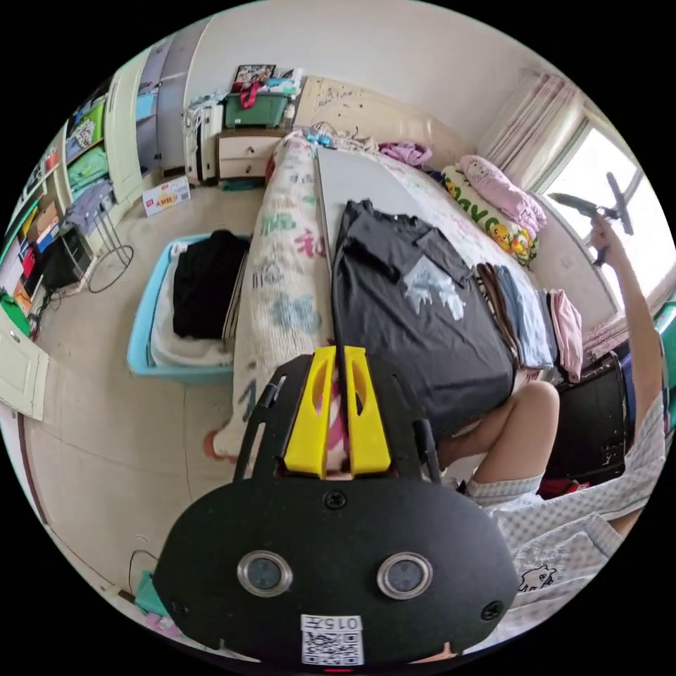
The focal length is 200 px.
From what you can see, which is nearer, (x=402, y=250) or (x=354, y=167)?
(x=402, y=250)

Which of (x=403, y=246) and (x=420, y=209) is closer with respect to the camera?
(x=403, y=246)

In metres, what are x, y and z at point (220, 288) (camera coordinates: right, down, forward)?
(-0.394, -0.185, 0.560)

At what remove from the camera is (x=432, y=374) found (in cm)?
36.7

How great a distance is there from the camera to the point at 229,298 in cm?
56.7

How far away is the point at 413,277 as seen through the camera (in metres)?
0.48

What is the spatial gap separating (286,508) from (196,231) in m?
1.65

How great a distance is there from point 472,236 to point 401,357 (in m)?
1.09

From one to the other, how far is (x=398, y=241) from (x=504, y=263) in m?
0.97

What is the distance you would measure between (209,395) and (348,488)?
2.869ft

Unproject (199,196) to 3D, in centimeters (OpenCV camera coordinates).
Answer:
(-128.1, -134.3, 118.9)

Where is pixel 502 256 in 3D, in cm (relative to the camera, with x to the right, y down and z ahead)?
(110.6, -60.5, 100.0)

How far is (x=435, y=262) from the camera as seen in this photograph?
55.4 centimetres

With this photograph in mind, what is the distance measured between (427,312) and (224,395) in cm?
79.9

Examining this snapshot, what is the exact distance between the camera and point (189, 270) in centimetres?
54.7

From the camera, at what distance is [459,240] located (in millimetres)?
773

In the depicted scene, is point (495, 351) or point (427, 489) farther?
point (495, 351)

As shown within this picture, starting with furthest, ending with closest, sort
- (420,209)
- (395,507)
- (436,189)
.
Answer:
(436,189), (420,209), (395,507)

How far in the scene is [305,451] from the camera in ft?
0.21

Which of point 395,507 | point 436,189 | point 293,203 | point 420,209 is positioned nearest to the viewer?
point 395,507

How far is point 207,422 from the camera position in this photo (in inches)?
25.87

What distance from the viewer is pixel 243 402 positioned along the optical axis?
28.1 cm

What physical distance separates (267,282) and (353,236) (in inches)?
9.36
